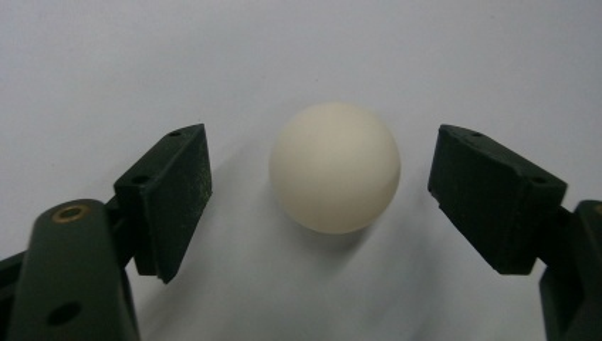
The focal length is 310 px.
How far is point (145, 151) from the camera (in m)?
0.11
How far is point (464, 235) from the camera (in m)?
0.09
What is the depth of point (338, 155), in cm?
8.1
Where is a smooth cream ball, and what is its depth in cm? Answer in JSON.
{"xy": [335, 161], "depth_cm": 8.1}
